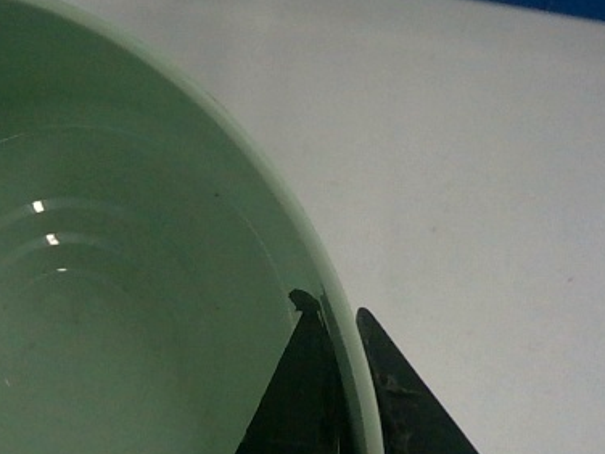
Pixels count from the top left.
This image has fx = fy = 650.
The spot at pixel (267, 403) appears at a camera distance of 76 millimetres.
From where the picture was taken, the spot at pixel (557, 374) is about 266 millimetres away.
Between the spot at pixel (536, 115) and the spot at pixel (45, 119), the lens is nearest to the spot at pixel (45, 119).
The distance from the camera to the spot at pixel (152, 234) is 111 millimetres.
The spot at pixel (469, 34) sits 342 millimetres from the camera.
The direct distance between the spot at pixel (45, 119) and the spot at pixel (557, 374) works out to 230 millimetres.
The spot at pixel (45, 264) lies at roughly 119 millimetres from the camera.
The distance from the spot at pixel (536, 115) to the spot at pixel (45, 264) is 269 millimetres.
